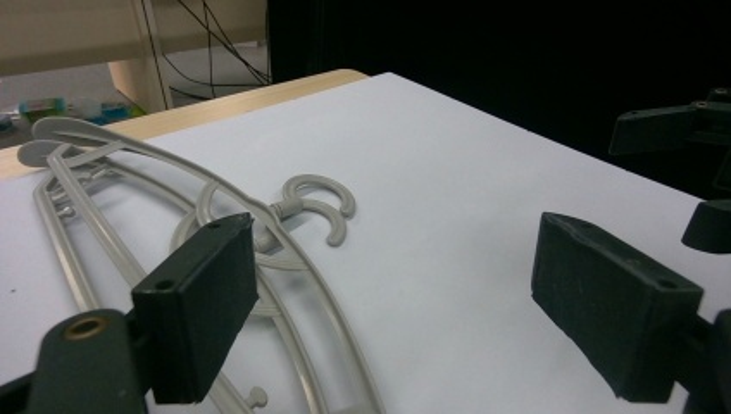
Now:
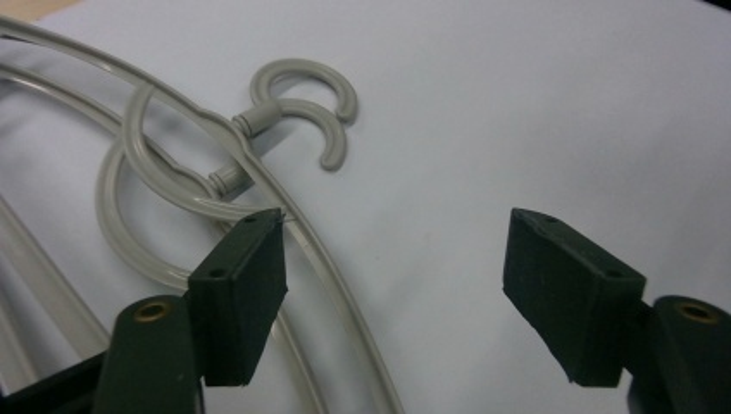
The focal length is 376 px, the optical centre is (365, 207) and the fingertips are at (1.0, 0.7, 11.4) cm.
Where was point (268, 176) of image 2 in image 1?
[293, 242]
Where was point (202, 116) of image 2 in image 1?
[249, 202]
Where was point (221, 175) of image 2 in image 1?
[258, 240]
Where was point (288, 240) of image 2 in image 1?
[303, 286]
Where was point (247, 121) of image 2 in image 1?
[280, 207]
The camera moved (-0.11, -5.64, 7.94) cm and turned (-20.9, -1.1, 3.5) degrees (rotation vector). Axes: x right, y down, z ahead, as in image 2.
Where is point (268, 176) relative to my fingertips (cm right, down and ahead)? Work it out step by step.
Same point in image 1: (293, 242)
Lens distortion: small
With the camera's turn undone = (293, 242) rotated by (20.9, 1.1, -3.5) degrees = (296, 107)
Parallax in y = 107 - 176 = -69 px
Pixels from centre = 107 - 207 = -100 px
Depth = (focal length × move down - pixels from centre × move ahead) / parallax = (376 × (-5.64) - (-100) × 7.94) / (-69) = (-2120.64 - (-794)) / (-69) = -1326.64 / (-69) = 19.2 cm
Right of the camera = (x - centre x) × depth / focal length = (268 - 365) × 19.2 / 376 = -5.0 cm
Down from the camera = (y - centre y) × depth / focal length = (176 - 207) × 19.2 / 376 = -1.6 cm
From the fingertips = (right, down, depth) - fingertips = (-5.0, -1.6, 19.2) - (1.0, 0.7, 11.4) = (-6.0, -2.3, 7.8) cm
Between the fingers? no
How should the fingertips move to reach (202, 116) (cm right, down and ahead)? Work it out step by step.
Same point in image 1: (249, 202)
Lens distortion: small
With the camera's turn undone = (249, 202) rotated by (20.9, 1.1, -3.5) degrees = (244, 66)
Parallax in y = 66 - 116 = -50 px
Pixels from centre = 66 - 207 = -141 px
Depth = (focal length × move down - pixels from centre × move ahead) / parallax = (376 × (-5.64) - (-141) × 7.94) / (-50) = (-2120.64 - (-1119.54)) / (-50) = -1001.1 / (-50) = 20.0 cm
Right of the camera = (x - centre x) × depth / focal length = (202 - 365) × 20.0 / 376 = -8.7 cm
Down from the camera = (y - centre y) × depth / focal length = (116 - 207) × 20.0 / 376 = -4.8 cm
From the fingertips = (right, down, depth) - fingertips = (-8.7, -4.8, 20.0) - (1.0, 0.7, 11.4) = (-9.7, -5.5, 8.6) cm
Between the fingers? no
